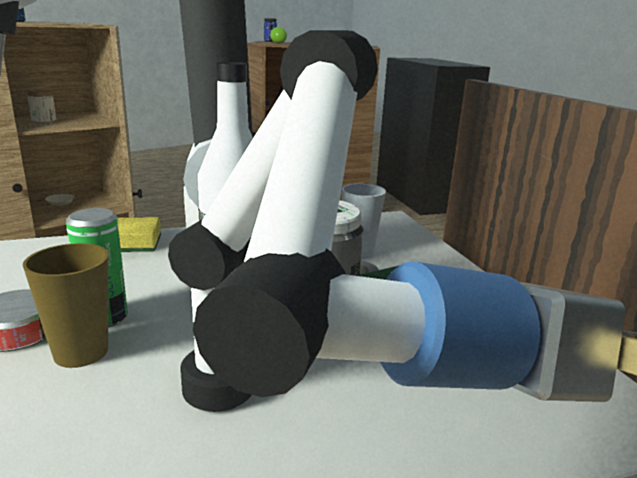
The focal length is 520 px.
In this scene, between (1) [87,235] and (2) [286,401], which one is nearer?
(2) [286,401]

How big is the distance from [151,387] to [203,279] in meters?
0.155

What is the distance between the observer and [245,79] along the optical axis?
0.521 meters

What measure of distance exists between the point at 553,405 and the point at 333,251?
0.266 m

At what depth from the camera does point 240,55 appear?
2.023 feet

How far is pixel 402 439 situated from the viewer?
468 mm

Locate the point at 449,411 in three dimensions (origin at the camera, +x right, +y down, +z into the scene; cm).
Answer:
(12.6, 16.6, 50.4)

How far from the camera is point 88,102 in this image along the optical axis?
6.148 ft

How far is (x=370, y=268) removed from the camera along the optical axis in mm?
746

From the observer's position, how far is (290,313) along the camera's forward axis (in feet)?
0.682

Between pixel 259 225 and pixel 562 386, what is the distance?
177 millimetres

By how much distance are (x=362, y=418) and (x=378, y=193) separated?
0.411 metres

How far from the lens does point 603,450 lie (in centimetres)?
46.7

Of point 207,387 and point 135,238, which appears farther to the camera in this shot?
point 135,238

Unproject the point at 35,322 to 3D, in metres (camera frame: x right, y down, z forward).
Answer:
(-0.308, 0.090, 0.565)

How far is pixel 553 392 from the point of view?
26.9 cm

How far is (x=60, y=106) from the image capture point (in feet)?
5.963

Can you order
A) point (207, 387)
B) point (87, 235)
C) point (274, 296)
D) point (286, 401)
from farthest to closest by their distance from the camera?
1. point (87, 235)
2. point (286, 401)
3. point (207, 387)
4. point (274, 296)

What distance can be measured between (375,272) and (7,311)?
44.2cm

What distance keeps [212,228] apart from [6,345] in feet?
0.992

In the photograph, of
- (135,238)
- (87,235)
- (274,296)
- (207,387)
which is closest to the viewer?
(274,296)

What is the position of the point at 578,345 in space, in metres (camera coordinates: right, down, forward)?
(0.136, 0.055, 0.273)
